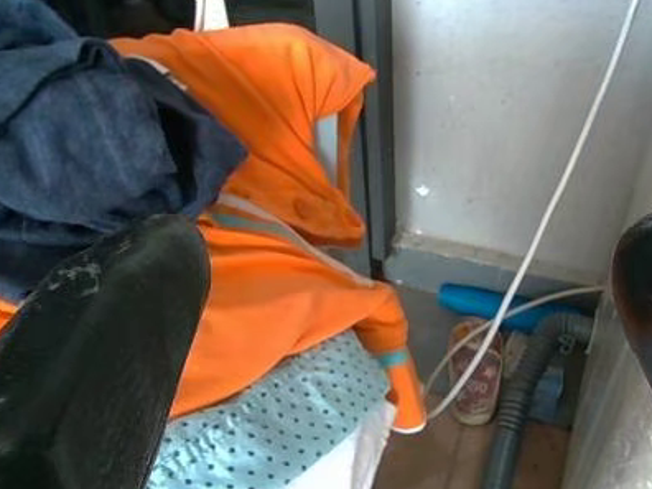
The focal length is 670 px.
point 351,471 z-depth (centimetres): 26.7
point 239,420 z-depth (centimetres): 23.7
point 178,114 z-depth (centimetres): 29.7
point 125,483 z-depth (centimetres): 7.6
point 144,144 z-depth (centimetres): 26.7
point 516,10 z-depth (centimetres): 75.7
